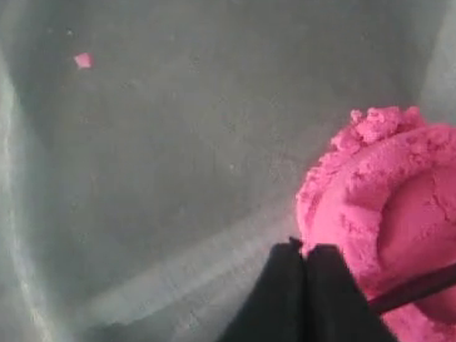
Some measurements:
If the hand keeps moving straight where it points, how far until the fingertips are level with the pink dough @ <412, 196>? I'd say 4.5 centimetres.
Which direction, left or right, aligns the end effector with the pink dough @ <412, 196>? That's right.
